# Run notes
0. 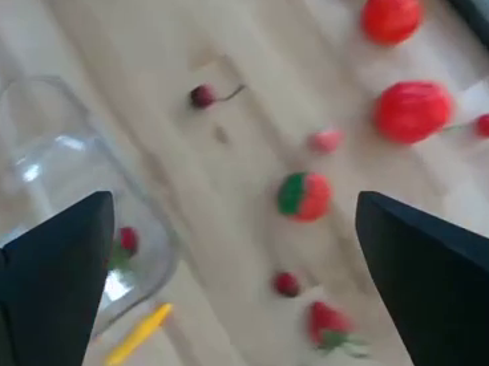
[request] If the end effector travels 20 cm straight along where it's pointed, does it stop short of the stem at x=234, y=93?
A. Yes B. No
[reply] A
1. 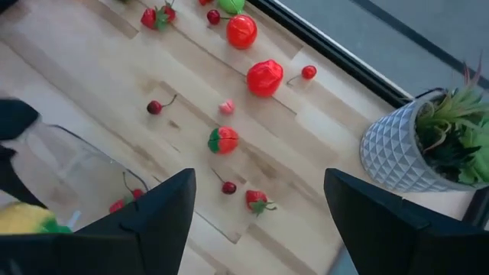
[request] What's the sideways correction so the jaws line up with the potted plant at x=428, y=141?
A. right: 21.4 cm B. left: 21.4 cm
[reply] A
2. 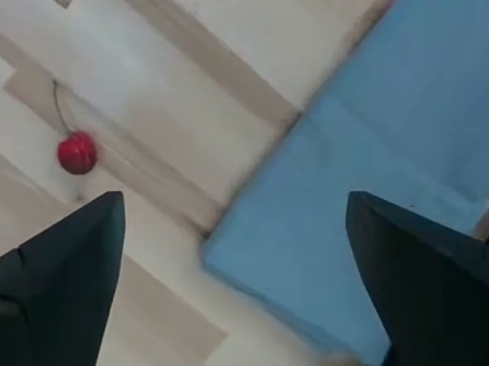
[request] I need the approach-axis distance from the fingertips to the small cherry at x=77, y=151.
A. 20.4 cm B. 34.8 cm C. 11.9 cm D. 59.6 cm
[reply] C
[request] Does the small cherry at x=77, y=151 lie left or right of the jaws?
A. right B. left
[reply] B
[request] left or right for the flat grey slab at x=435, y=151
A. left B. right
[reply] B
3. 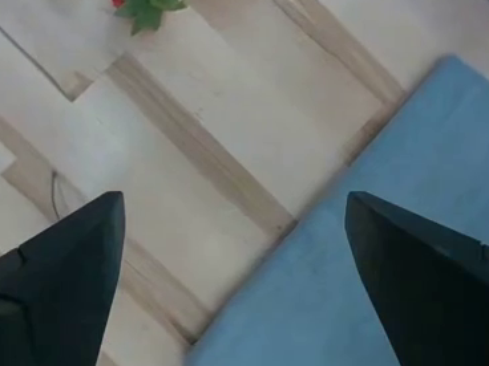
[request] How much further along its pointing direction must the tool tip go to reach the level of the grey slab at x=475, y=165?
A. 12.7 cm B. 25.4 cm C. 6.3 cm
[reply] A
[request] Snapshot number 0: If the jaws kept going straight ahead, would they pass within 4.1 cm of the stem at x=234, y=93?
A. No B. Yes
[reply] A
